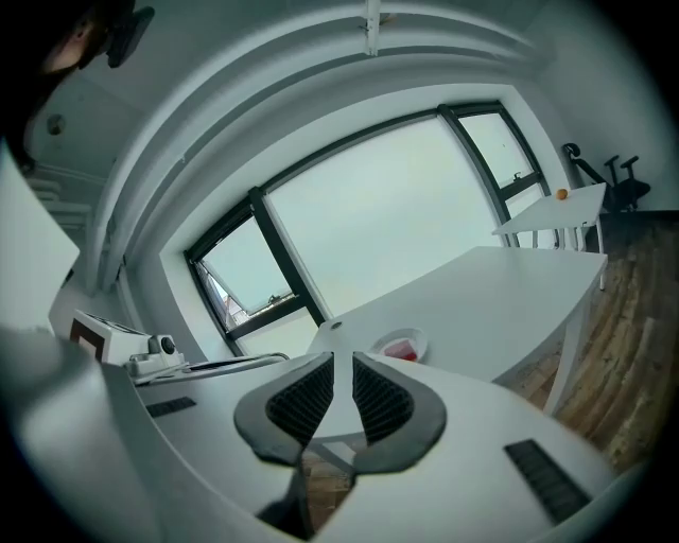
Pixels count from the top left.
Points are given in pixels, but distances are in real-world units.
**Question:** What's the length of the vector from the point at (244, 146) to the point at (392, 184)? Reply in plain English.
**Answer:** Around 936 mm.

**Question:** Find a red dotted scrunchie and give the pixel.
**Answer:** I don't see any red dotted scrunchie in this image.

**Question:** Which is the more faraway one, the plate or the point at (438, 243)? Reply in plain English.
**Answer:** The point at (438, 243) sits farther back.

